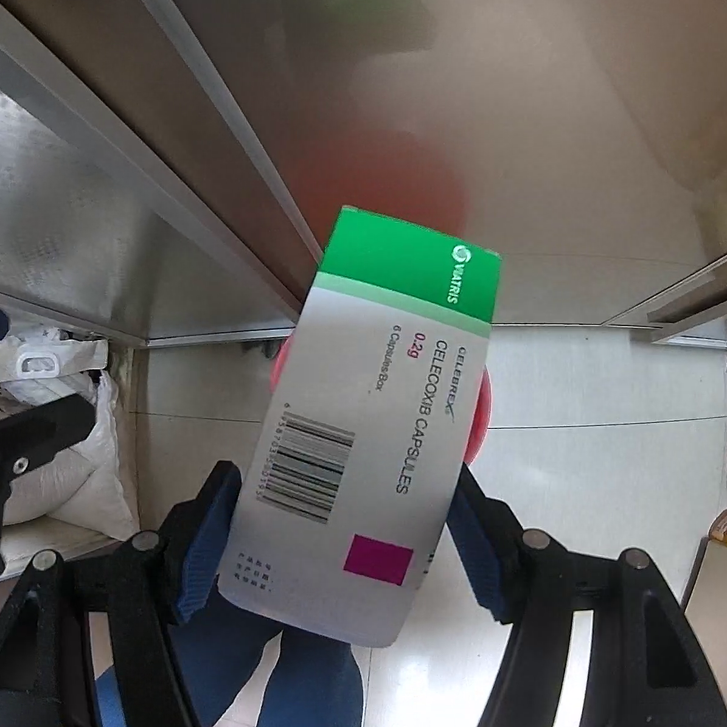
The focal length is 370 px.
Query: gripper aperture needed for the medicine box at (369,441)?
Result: 49 mm
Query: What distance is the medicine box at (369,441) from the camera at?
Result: 87 mm
